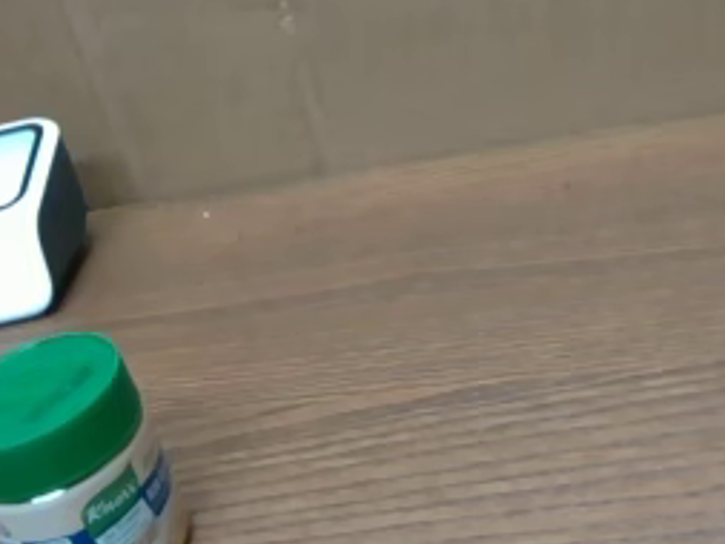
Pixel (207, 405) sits 17.7 in from the camera.
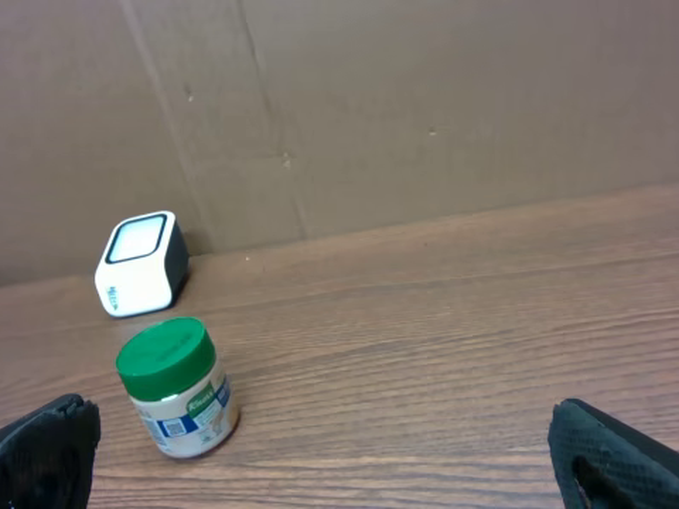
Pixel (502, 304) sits 16.6 in from the camera.
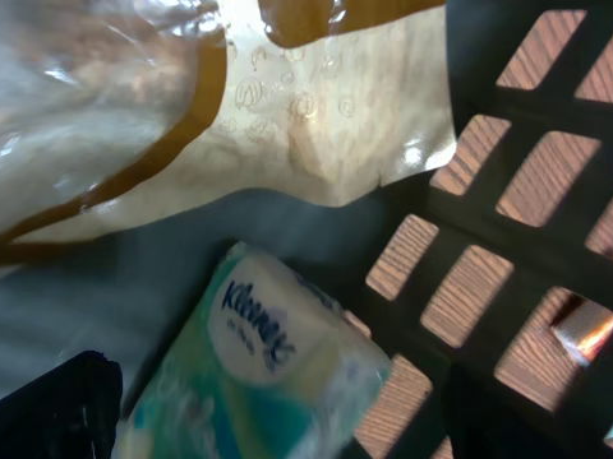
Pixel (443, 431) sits 3.8 in from the camera.
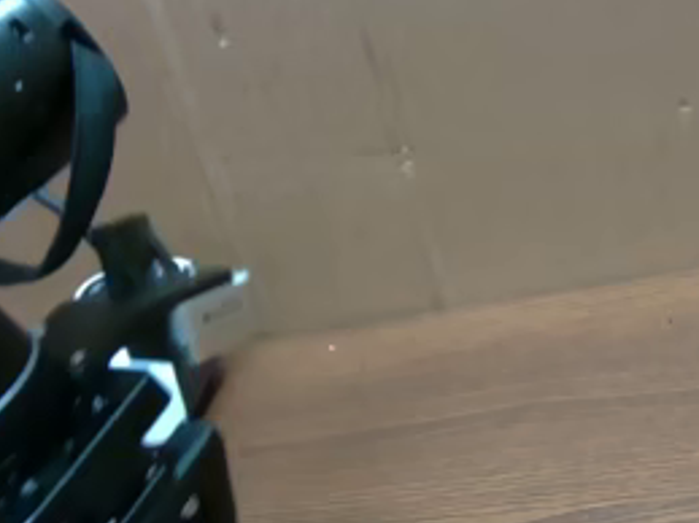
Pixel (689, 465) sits 15.4 in from the camera.
